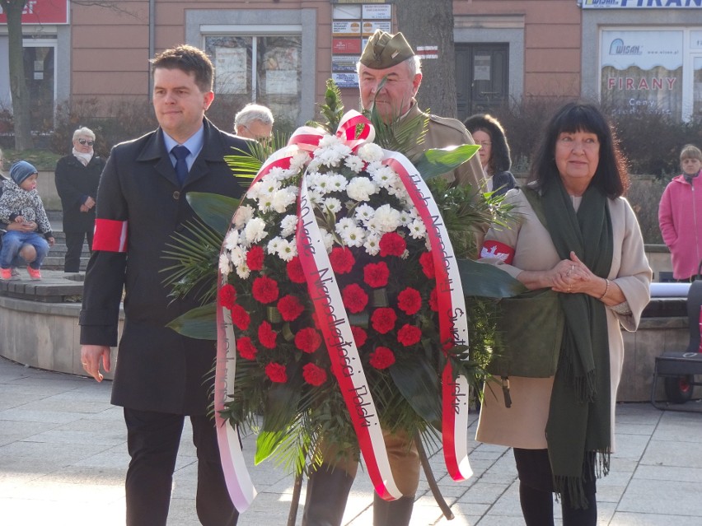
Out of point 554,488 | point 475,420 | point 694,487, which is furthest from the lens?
point 475,420

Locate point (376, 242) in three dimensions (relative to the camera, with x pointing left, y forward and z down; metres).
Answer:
(-0.07, 3.02, -0.06)

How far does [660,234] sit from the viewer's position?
1402cm

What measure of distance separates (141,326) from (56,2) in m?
21.3

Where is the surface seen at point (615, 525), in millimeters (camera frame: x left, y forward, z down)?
(-1147, 4672, 1141)

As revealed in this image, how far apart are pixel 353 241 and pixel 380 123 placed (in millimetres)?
530

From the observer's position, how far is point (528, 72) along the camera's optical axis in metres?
22.3

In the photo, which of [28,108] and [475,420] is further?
[28,108]

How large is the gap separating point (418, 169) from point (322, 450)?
0.90 m

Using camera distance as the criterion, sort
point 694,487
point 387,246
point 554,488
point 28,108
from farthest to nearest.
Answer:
point 28,108
point 694,487
point 554,488
point 387,246

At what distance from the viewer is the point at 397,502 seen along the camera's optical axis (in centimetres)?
390

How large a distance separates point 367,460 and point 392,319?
42 cm

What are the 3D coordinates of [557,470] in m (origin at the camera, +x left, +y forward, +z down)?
(-0.71, 3.68, 0.71)

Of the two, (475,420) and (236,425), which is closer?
(236,425)

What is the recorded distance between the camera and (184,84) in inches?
155

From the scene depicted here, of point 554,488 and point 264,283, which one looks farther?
point 554,488

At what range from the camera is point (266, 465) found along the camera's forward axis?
5891 mm

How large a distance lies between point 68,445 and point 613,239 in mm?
3775

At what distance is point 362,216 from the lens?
3.05 m

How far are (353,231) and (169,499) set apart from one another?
1515mm

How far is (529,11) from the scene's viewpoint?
73.0 ft

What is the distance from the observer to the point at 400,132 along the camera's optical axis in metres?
3.38

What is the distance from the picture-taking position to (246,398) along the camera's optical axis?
3.18 metres
